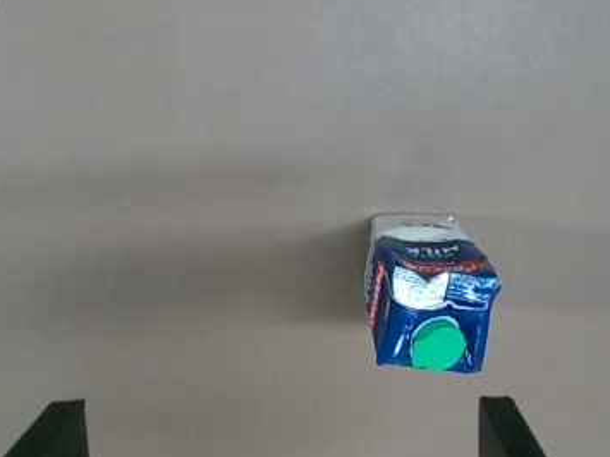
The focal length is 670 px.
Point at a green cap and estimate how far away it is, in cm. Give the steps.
Location: (439, 344)
Edge pixels: (411, 344), (466, 344)
Size in the image = 466 - 411 = 55 px
True size ≈ 3.4 cm
Distance = focal length * true size / size in the image = 670 * 3.4 / 55 = 41.4 cm
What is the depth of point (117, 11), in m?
0.570
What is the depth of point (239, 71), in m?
0.575
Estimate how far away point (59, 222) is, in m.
0.594
